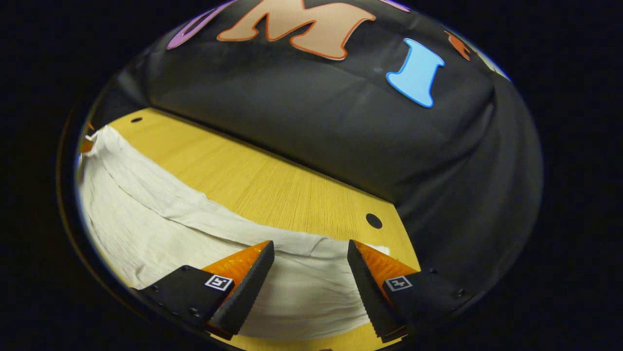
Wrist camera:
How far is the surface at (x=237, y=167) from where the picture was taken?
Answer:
approx. 32.9 centimetres
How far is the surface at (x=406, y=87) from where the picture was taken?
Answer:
approx. 30.1 centimetres
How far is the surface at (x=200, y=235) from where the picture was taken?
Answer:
approx. 15.5 centimetres
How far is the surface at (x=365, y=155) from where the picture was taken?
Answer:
approx. 42.2 centimetres
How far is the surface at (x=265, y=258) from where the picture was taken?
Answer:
approx. 11.4 centimetres
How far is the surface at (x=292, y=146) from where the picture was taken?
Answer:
approx. 42.1 centimetres
